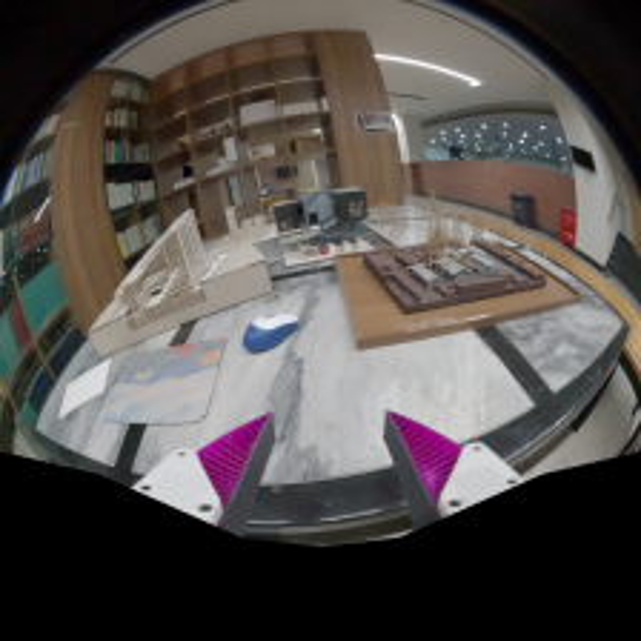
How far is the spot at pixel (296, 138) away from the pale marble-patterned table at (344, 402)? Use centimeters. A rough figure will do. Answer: Around 317 cm.
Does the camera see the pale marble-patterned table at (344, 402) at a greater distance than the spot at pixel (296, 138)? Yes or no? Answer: No
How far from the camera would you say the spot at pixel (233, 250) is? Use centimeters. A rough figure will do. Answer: It's 75 cm away.
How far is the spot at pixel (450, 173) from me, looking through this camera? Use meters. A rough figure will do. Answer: I'd estimate 4.92 m.
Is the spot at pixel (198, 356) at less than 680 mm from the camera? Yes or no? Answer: Yes
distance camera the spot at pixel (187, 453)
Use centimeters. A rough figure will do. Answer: The camera is 9 cm from the spot at pixel (187, 453).
